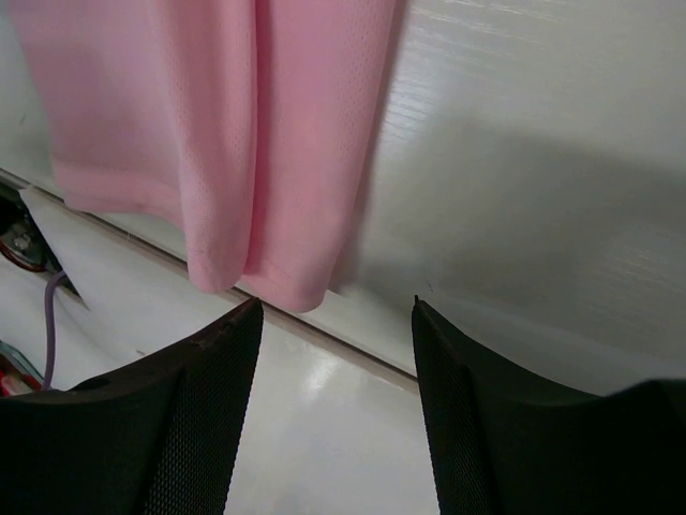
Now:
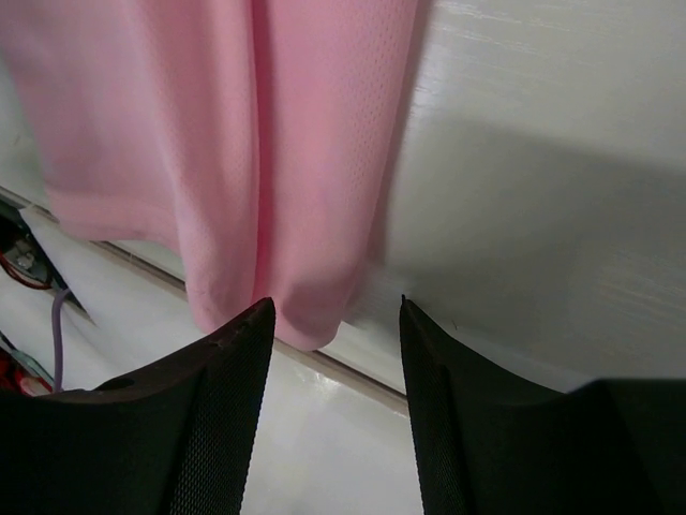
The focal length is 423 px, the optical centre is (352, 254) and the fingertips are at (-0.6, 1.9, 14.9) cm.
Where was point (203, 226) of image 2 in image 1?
[204, 189]
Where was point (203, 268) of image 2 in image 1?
[202, 229]
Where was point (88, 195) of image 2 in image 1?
[92, 168]
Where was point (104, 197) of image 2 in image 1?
[108, 171]
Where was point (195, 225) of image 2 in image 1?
[197, 189]
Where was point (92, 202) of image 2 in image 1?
[96, 175]
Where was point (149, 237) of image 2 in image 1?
[150, 210]
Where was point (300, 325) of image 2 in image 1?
[290, 291]
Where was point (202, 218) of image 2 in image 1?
[203, 181]
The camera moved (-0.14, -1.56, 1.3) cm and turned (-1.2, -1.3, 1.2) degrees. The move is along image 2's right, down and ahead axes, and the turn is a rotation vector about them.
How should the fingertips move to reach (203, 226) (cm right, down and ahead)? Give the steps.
In image 1: (204, 189)
Lens distortion: small
Corrected for the turn = (204, 189) rotated by (1.2, 1.3, -1.2) degrees = (213, 183)
Parallax in y = 183 - 226 = -43 px
Pixels from centre = 183 - 254 = -71 px
Depth = (focal length · move down - pixels from centre · move ahead) / parallax = (423 · (-1.56) - (-71) · 1.3) / (-43) = (-659.88 - (-92.3)) / (-43) = -567.58 / (-43) = 13.2 cm
Right of the camera = (x - centre x) · depth / focal length = (203 - 352) · 13.2 / 423 = -4.6 cm
Down from the camera = (y - centre y) · depth / focal length = (226 - 254) · 13.2 / 423 = -0.9 cm
Offset = (right, down, depth) - fingertips = (-4.6, -0.9, 13.2) - (-0.6, 1.9, 14.9) = (-4.0, -2.8, -1.7) cm
Is that point where the fingertips would close? no
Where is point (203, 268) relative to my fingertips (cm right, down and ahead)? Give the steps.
In image 1: (202, 229)
Lens distortion: small
Corrected for the turn = (202, 229) rotated by (1.2, 1.3, -1.2) degrees = (212, 223)
Parallax in y = 223 - 268 = -45 px
Pixels from centre = 223 - 254 = -31 px
Depth = (focal length · move down - pixels from centre · move ahead) / parallax = (423 · (-1.56) - (-31) · 1.3) / (-45) = (-659.88 - (-40.3)) / (-45) = -619.58 / (-45) = 13.8 cm
Right of the camera = (x - centre x) · depth / focal length = (203 - 352) · 13.8 / 423 = -4.9 cm
Down from the camera = (y - centre y) · depth / focal length = (268 - 254) · 13.8 / 423 = 0.5 cm
Offset = (right, down, depth) - fingertips = (-4.9, 0.5, 13.8) - (-0.6, 1.9, 14.9) = (-4.3, -1.4, -1.1) cm
Is that point where the fingertips would close? maybe
